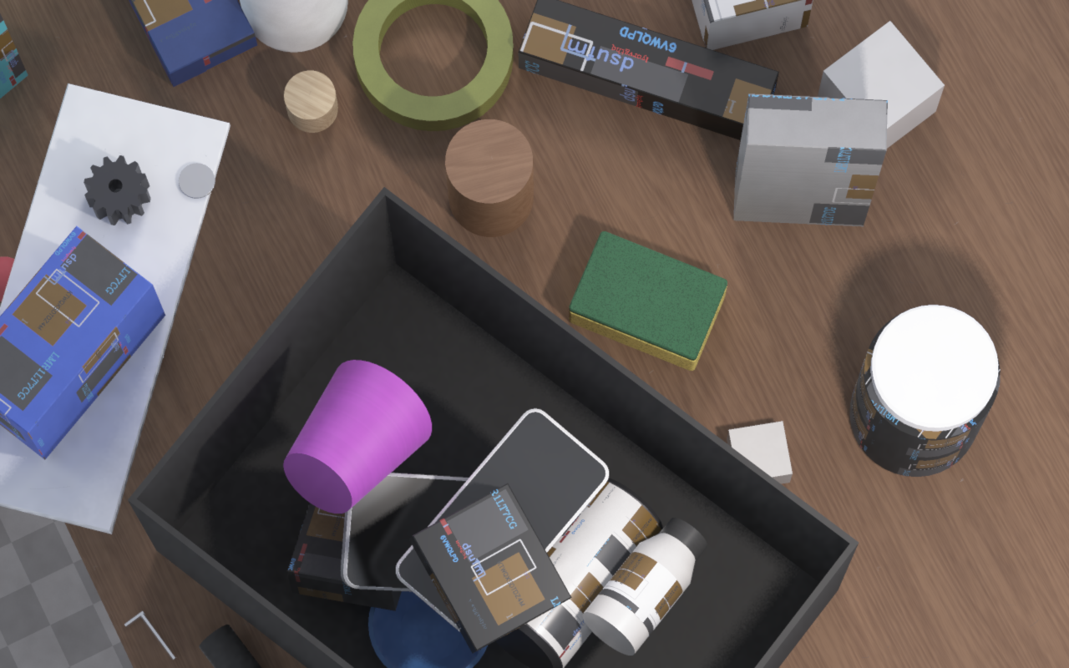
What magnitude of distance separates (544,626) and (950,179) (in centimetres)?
44.6

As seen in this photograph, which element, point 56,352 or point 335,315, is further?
point 335,315

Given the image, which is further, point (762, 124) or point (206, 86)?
point (206, 86)

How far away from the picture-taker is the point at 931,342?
2315 millimetres

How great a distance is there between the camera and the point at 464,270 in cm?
234.4

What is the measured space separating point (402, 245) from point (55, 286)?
0.254 m

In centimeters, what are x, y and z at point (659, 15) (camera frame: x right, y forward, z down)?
(8.7, 252.3, -22.3)

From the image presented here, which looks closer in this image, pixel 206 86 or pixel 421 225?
pixel 421 225

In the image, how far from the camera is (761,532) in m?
2.410

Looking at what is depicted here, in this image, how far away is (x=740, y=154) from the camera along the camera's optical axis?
241.7 cm

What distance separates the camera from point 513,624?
228.1 centimetres

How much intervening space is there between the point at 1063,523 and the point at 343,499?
1.645 feet

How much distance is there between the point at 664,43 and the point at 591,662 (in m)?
0.429

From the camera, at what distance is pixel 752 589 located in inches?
95.26

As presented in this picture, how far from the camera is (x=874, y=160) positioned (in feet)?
7.657

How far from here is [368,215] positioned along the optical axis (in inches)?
91.04

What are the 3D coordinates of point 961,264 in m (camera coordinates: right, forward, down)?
(0.294, 2.478, -0.048)

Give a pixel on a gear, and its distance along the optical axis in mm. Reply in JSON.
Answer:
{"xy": [113, 181], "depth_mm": 2361}
